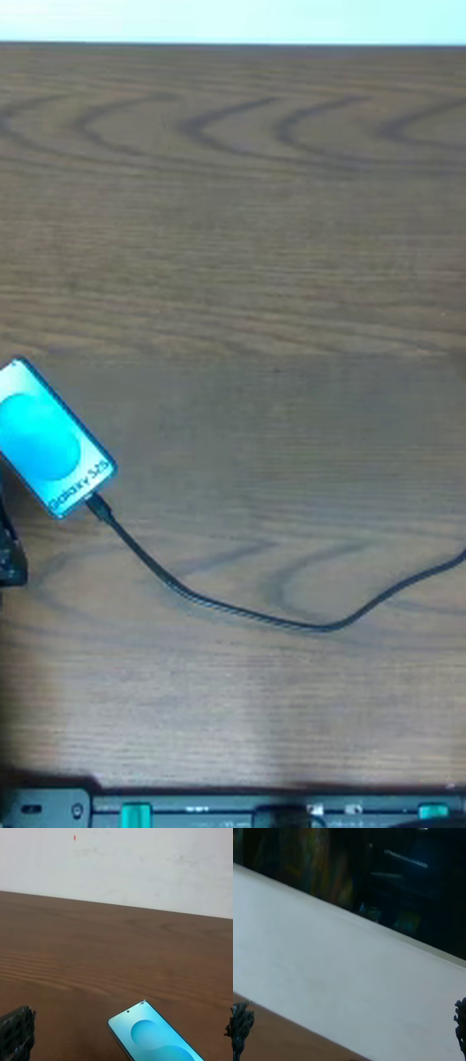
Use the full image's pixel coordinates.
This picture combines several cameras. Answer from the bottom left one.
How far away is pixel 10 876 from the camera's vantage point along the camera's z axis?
0.614 m

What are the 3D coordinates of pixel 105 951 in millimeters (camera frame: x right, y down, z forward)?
(-20, 15, 417)

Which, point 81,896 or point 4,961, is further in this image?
point 81,896

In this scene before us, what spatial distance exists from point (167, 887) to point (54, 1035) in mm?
457

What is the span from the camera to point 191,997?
0.327 meters

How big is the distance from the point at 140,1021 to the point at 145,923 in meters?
0.296

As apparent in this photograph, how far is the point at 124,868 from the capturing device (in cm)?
55.6

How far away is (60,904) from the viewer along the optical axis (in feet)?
1.935

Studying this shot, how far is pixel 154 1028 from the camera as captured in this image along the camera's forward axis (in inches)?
10.50

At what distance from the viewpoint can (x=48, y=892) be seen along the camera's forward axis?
62.1cm

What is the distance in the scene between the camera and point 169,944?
0.453m

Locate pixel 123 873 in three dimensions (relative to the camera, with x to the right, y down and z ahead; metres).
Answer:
(0.020, -0.190, 0.563)

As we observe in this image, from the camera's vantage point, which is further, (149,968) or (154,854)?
(154,854)

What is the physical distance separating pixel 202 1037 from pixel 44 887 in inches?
21.63

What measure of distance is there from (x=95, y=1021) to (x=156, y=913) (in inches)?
15.12

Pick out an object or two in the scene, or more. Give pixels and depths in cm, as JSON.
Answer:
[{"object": "pale wall", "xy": [149, 872], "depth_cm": 55.3}, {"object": "phone", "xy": [157, 1038], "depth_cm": 25.4}]

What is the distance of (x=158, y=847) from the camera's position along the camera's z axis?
1.697 ft
